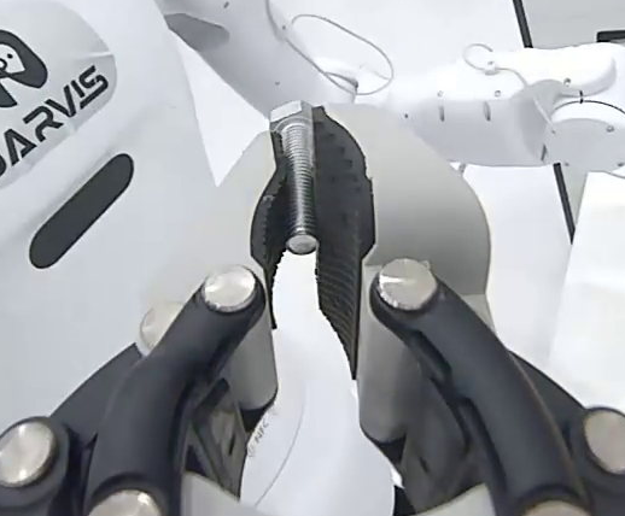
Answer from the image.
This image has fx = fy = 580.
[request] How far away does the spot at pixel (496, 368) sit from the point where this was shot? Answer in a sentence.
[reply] The distance between the lens and the spot at pixel (496, 368) is 7.8 cm.
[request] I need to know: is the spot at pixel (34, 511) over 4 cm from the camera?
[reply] yes
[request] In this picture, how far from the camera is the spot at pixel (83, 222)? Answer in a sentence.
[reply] The depth of the spot at pixel (83, 222) is 29.3 cm.
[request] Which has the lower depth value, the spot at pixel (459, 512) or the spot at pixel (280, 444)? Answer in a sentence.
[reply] Measured from the camera, the closer of the spot at pixel (459, 512) and the spot at pixel (280, 444) is the spot at pixel (459, 512).
